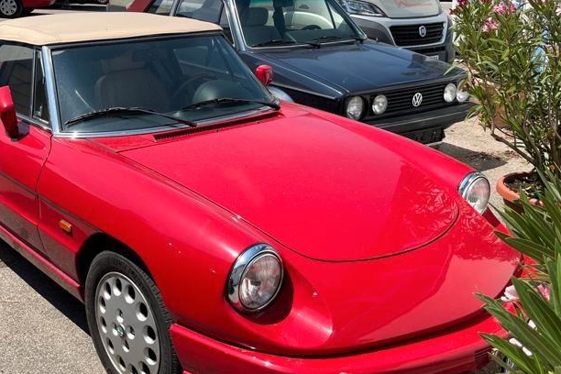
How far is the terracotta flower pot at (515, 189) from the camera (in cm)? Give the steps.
Endpoints: (495, 189), (541, 189)
Physical span ≈ 34.5 cm
Apparent span = 541 - 495 = 46 px
Focal length ≈ 700 px
Distance from the camera = focal length * physical span / apparent span = 700 * 34.5 / 46 = 525.0 cm
